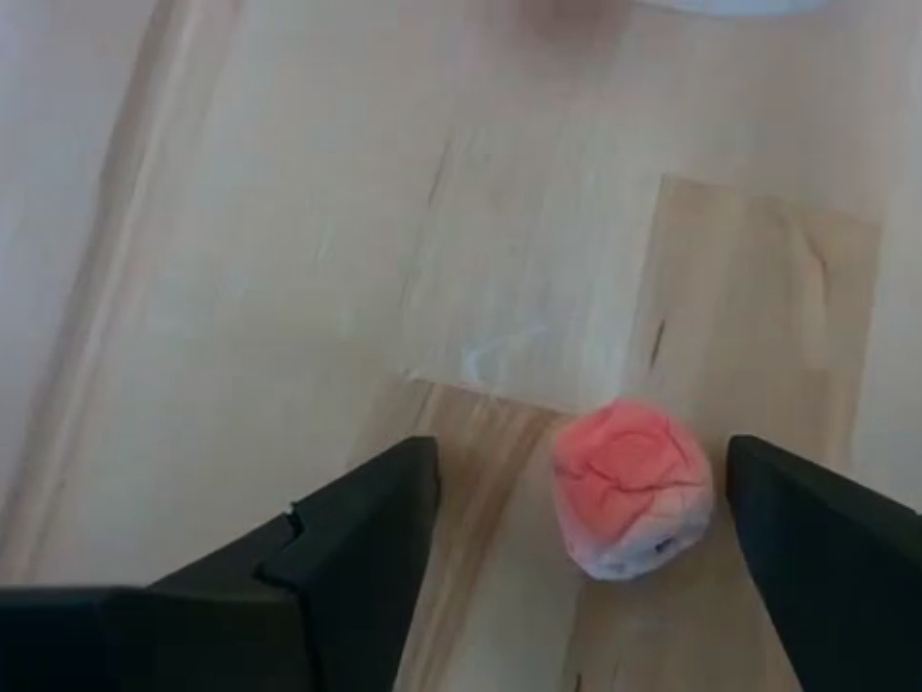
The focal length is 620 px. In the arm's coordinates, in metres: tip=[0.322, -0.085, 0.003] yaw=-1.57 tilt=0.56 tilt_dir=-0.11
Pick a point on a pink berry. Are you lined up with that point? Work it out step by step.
Pink berry: pixel (634, 489)
Spot straight below the gripper: (583, 460)
Error right in the image ≈ 0.005 m
Error up in the image ≈ -0.005 m
Image right, in the arm's axes = (cos(yaw), sin(yaw)) = (cos(-1.57), sin(-1.57)) = (0.001, -1.000)
Image up, in the arm's axes = (-sin(yaw), cos(yaw)) = (1.000, 0.001)
Move = error right × image right + error up × image up = 0.005 × (0.001, -1.000) + (-0.005) × (1.000, 0.001) = (-0.005, -0.005) m
Target = tip + move = (0.322, -0.085) + (-0.005, -0.005) = (0.317, -0.090) m
Length of the move = √((-0.005)² + (-0.005)²) = 0.007 m
Lined up (within 0.02 m)? 0.007 < 0.02, so yes
